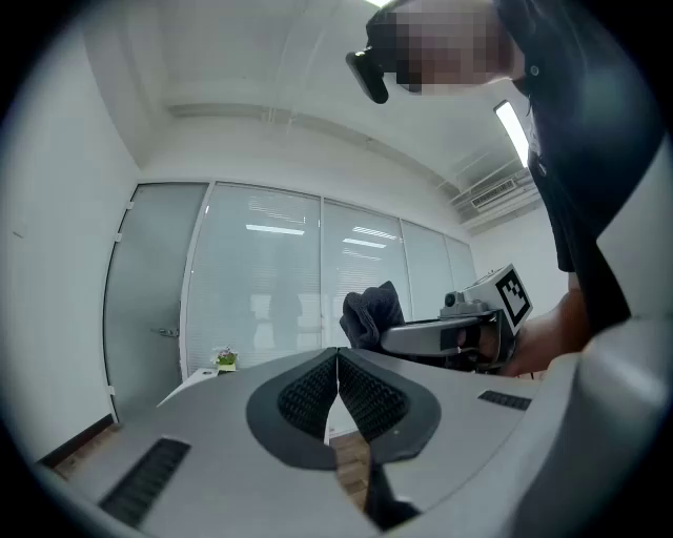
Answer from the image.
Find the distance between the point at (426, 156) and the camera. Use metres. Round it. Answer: 1.8m.
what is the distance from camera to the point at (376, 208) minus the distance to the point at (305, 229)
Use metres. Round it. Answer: 0.4m.
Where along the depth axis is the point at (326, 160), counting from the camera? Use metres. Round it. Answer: 1.7m.
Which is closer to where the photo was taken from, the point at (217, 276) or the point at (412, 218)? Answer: The point at (217, 276).
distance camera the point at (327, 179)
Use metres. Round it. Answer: 1.6m.
